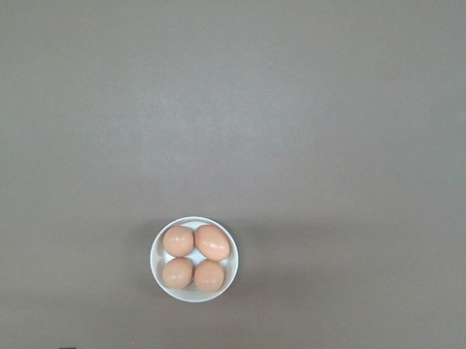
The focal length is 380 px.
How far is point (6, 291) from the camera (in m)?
0.566
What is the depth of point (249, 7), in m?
0.505
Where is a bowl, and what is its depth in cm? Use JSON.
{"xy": [189, 294], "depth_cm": 52.1}
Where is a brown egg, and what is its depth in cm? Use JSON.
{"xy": [211, 240], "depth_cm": 51.1}
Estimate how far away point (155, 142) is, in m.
0.532
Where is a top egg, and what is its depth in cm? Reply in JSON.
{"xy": [179, 237], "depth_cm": 50.3}
